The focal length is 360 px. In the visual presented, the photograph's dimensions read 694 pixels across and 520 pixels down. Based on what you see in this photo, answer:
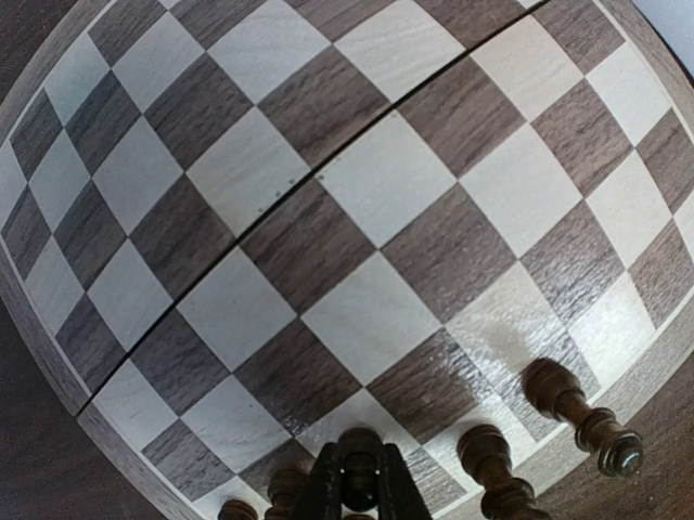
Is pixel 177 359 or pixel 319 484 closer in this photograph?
pixel 319 484

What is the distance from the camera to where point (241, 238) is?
10.6cm

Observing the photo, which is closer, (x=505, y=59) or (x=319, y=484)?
(x=319, y=484)

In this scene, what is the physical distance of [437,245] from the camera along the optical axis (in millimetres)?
103

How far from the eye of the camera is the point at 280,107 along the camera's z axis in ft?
0.332

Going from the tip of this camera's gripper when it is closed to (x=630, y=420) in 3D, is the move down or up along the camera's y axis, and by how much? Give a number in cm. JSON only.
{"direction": "down", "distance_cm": 1.9}

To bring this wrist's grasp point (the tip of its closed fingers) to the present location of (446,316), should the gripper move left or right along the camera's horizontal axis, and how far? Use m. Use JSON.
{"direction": "right", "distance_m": 0.025}

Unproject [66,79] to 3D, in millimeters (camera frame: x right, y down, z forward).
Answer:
(-120, -79, 103)

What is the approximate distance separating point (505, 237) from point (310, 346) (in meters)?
0.067

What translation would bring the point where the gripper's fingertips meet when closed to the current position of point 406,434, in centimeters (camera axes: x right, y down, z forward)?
(1.5, 0.1, 1.8)

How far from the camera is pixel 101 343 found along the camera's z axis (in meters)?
0.113

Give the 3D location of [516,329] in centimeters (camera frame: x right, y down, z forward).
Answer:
(5.0, 1.8, 10.5)

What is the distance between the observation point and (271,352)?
10.9 centimetres

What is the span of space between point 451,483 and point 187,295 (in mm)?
112

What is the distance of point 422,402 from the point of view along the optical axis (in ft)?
0.358

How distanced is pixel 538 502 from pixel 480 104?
6.91 inches

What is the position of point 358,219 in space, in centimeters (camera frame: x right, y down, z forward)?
(0.0, -1.5, 10.4)

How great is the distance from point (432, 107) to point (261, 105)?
5.1cm

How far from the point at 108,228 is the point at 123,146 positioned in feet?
0.095

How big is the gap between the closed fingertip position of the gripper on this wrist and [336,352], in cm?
3.3

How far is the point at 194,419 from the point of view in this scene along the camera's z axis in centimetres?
11.4

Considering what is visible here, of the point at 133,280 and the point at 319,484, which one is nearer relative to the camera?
the point at 319,484

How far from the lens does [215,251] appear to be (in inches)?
4.20

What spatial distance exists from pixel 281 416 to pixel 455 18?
0.463 feet

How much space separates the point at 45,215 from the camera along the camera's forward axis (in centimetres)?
10.9
